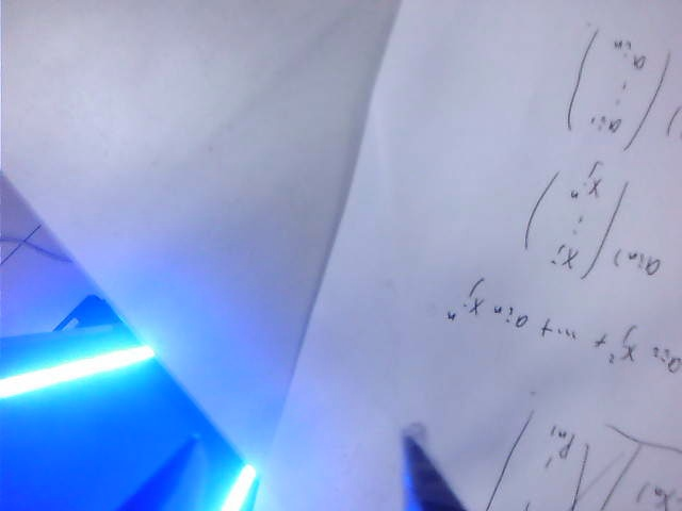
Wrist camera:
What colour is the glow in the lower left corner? Bright blue
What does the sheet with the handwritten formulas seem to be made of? Paper
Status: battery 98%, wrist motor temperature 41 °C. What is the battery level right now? The battery is at 98%.
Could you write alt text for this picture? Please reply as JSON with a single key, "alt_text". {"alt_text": "Upside-down handwritten maths on a white sheet, with glowing strips of light at the lower left."}
Could you estimate how far the spot at (501,245) is from the camera? Somewhere near 14.4cm.
